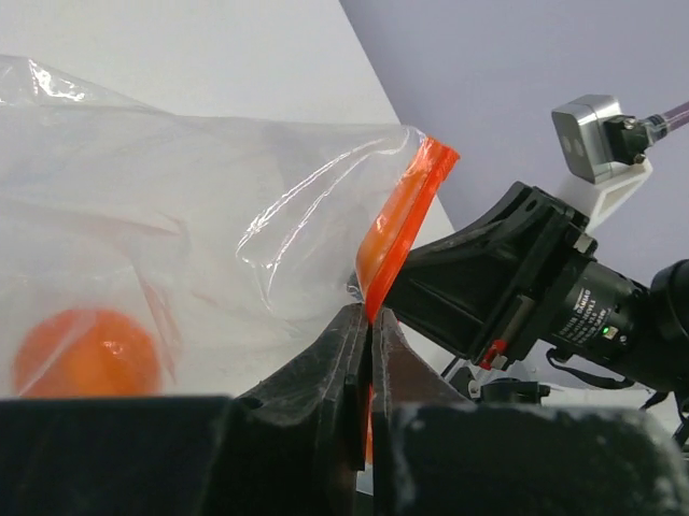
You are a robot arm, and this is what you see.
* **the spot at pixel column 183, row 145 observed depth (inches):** 18.7
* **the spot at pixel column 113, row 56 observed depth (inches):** 18.3
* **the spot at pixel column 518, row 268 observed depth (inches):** 9.3
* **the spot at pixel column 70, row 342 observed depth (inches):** 14.2
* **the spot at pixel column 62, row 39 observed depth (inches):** 17.2
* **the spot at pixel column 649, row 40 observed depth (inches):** 21.6
